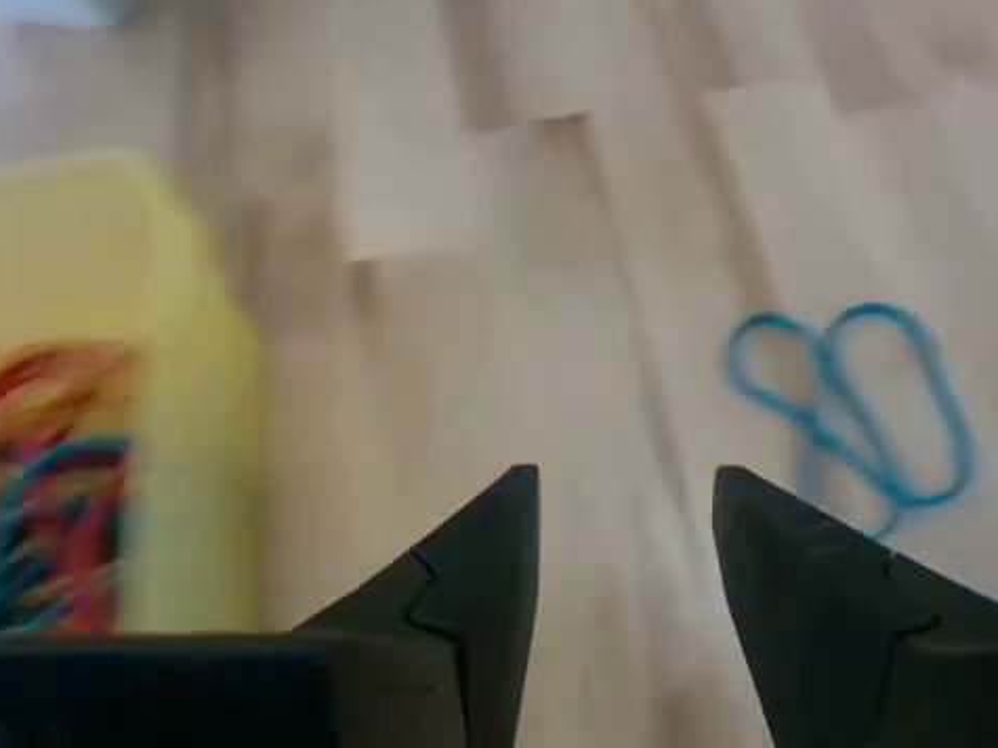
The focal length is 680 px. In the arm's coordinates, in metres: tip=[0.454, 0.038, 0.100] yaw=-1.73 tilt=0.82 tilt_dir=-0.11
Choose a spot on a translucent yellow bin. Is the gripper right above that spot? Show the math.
Translucent yellow bin: at (49, 251)
Spot straight below the gripper: (622, 582)
Offset right in the picture ≈ -0.146 m
Offset up in the picture ≈ 0.075 m
Picture right, in the arm's axes = (cos(yaw), sin(yaw)) = (cos(-1.73), sin(-1.73)) = (-0.159, -0.987)
Picture up, in the arm's axes = (-sin(yaw), cos(yaw)) = (0.987, -0.159)
Move = offset right × picture right + offset up × picture up = -0.146 × (-0.159, -0.987) + 0.075 × (0.987, -0.159) = (0.097, 0.132) m
Target = tip + move = (0.454, 0.038) + (0.097, 0.132) = (0.551, 0.170) m
Length of the move = √(0.097² + 0.132²) = 0.164 m
Lined up (within 0.02 m)? 0.164 ≥ 0.02, so no
